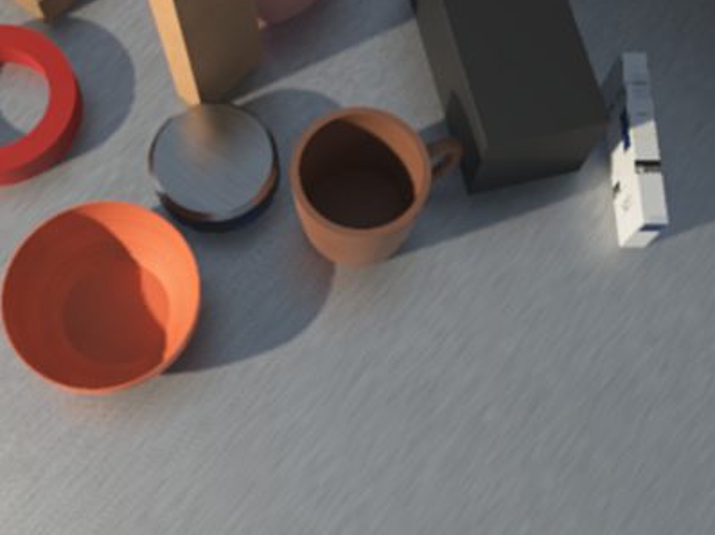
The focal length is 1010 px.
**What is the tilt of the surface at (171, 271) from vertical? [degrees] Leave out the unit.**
43

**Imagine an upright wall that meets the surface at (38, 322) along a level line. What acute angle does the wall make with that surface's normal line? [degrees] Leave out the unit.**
52

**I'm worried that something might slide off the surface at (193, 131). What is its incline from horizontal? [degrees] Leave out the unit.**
0

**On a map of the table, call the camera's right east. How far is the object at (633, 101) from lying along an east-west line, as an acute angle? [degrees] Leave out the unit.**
88

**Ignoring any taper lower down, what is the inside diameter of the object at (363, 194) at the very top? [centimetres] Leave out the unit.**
8

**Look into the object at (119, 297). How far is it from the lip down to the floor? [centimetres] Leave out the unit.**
5

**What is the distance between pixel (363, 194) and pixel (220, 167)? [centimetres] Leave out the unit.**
10

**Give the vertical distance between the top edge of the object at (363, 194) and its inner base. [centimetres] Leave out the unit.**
8

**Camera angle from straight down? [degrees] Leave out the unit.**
16

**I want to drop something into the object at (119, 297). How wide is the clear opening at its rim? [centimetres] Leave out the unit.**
12

